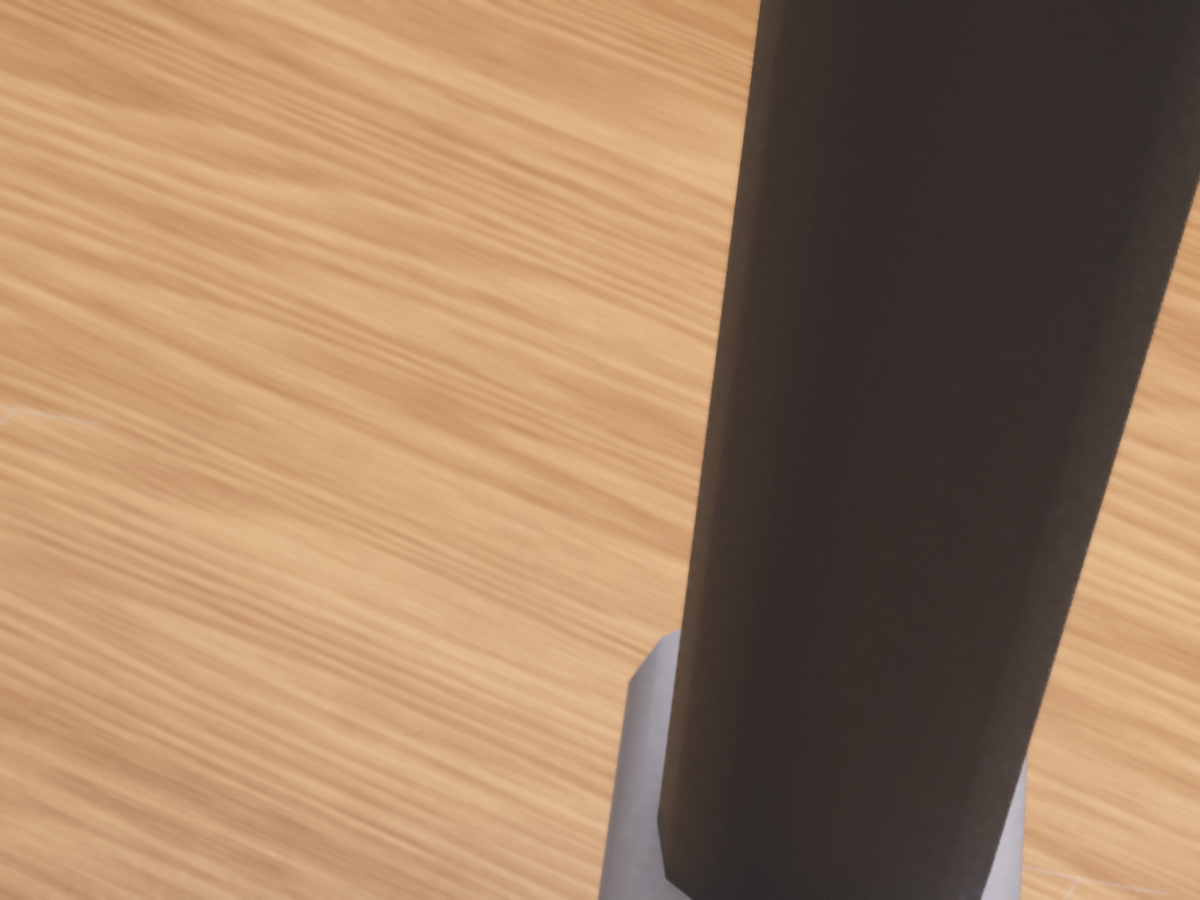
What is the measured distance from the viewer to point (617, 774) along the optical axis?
2.099 feet

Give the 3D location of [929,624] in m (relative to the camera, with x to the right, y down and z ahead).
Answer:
(0.051, 0.027, 0.489)

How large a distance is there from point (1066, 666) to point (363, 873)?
198 millimetres

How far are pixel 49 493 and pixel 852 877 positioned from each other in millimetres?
342

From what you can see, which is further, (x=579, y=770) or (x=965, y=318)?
(x=579, y=770)

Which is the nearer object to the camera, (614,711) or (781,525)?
(781,525)

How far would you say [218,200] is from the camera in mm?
898

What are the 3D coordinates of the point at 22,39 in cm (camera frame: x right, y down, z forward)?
(-17.0, -12.1, 92.5)

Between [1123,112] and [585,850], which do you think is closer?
[1123,112]

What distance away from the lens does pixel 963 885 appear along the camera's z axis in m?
0.57

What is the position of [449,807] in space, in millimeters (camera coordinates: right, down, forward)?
(-38, 90, 790)

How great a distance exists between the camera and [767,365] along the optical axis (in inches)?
18.20

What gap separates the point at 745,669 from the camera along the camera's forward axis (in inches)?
20.42

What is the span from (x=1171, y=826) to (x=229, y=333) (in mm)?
287

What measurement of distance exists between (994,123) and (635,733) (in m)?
0.26

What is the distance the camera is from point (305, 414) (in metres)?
0.86

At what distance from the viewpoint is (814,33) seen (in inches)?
16.05

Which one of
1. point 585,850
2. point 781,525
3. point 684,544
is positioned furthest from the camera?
point 684,544

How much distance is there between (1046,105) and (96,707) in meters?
0.45

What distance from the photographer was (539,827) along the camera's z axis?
79.0 cm

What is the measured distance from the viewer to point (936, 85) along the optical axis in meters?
0.40

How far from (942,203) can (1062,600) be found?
0.11 m

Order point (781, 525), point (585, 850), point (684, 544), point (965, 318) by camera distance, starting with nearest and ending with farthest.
1. point (965, 318)
2. point (781, 525)
3. point (585, 850)
4. point (684, 544)
